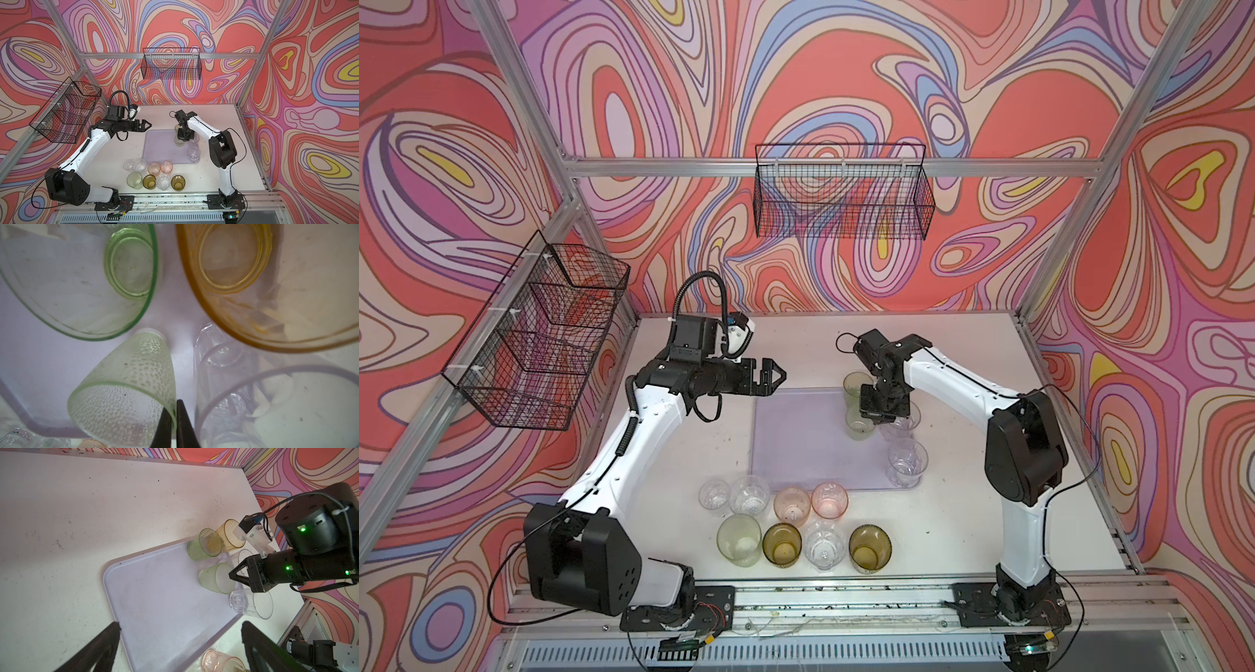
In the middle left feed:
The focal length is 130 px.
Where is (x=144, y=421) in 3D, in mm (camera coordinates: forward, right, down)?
(111, -25, 71)

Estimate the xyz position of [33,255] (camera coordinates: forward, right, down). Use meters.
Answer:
(0.065, -0.072, -0.039)

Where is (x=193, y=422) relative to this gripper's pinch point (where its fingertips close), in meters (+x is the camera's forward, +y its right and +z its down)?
(0.099, 0.034, 0.075)

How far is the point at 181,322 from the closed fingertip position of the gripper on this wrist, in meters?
0.08

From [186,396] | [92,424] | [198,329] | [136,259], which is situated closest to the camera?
[92,424]

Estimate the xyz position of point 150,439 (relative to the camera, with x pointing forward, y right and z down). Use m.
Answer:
(0.100, -0.017, 0.078)

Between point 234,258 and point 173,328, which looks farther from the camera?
point 173,328

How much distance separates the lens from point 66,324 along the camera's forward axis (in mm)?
69

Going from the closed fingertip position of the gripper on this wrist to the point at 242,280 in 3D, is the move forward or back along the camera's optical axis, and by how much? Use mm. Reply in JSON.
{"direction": "forward", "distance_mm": 21}

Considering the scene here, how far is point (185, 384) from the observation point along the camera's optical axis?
0.17m

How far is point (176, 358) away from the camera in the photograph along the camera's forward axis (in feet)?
0.52

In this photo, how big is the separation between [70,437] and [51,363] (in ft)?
0.47

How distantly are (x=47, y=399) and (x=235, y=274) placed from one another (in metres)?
0.32

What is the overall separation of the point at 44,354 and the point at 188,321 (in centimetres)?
20.1

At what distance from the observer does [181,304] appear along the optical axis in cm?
13.3

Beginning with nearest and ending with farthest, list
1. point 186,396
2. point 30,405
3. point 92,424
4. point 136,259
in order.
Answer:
point 92,424
point 136,259
point 186,396
point 30,405

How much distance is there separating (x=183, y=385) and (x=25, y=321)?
21.4 centimetres

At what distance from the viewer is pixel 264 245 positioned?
104 millimetres

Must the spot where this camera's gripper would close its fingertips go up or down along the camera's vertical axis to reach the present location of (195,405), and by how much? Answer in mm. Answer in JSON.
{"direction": "down", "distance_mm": 46}

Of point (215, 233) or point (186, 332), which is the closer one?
point (215, 233)

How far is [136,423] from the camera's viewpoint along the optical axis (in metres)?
0.11

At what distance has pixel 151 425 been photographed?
0.354 ft

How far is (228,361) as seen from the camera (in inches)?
5.95

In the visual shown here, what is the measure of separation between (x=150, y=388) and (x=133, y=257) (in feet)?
0.37

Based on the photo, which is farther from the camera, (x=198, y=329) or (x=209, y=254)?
(x=198, y=329)

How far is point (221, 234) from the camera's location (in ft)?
0.34

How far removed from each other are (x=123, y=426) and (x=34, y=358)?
0.17 metres
